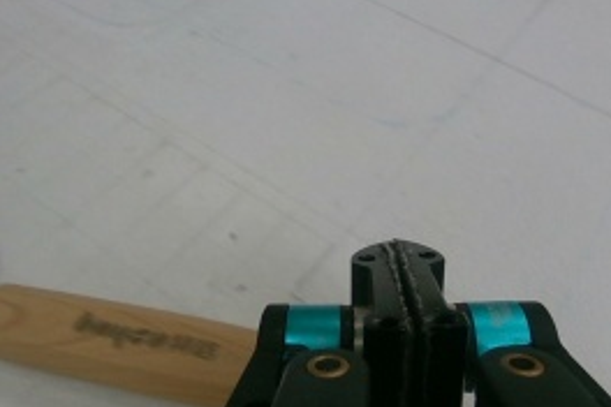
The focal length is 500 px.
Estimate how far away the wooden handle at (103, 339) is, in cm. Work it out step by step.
Real span ≈ 2.1 cm
Opposite edges: (95, 380), (112, 301)
Span in pixels = √((112 − 95)² + (380 − 301)²) = 81 px
Distance from the camera = focal length × real span / span in pixels = 500 × 2.1 / 81 = 13.0 cm
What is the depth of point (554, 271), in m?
0.164
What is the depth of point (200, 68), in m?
0.208
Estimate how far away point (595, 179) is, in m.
0.187
